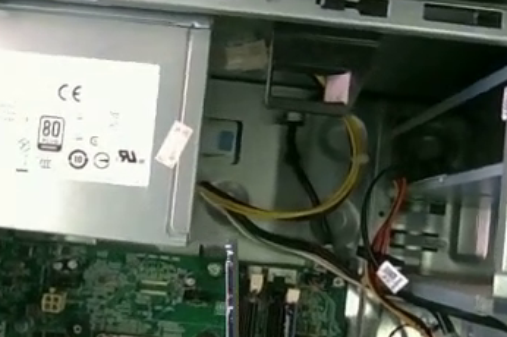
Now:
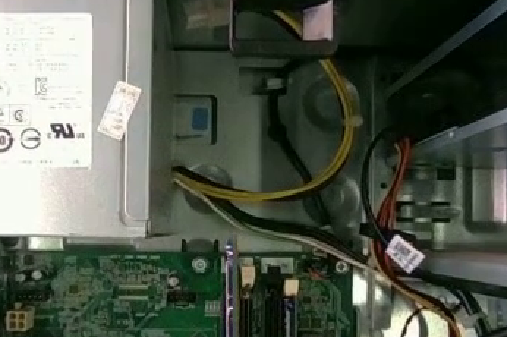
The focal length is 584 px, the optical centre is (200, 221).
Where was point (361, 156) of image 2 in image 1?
[364, 187]
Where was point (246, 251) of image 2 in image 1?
[256, 260]
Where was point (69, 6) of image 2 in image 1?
[142, 58]
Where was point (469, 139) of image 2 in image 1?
[458, 185]
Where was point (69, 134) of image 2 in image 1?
[132, 159]
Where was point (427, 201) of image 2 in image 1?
[418, 231]
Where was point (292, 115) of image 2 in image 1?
[307, 144]
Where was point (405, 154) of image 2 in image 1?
[401, 191]
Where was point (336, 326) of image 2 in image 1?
[328, 333]
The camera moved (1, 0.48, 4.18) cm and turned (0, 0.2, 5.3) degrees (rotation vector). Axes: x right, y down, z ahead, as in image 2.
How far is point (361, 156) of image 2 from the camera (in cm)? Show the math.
In image 1: (364, 187)
Lens distortion: small
Without the rotation = (364, 187) rotated by (0, -0.2, -5.3) degrees = (358, 172)
Shift in y = 172 - 156 = 16 px
Pixels from centre = 172 - 221 = -49 px
Depth = (focal length · move down - pixels from centre · move ahead) / shift = (584 · 0.48 - (-49) · 4.18) / 16 = (280.32 - (-204.82)) / 16 = 485.14 / 16 = 30.3 cm
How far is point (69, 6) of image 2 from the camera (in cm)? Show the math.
In image 1: (142, 58)
Lens distortion: small
Without the rotation = (142, 58) rotated by (0, -0.2, -5.3) degrees = (125, 64)
Shift in y = 64 - 6 = 58 px
Pixels from centre = 64 - 221 = -157 px
Depth = (focal length · move down - pixels from centre · move ahead) / shift = (584 · 0.48 - (-157) · 4.18) / 58 = (280.32 - (-656.26)) / 58 = 936.58 / 58 = 16.1 cm
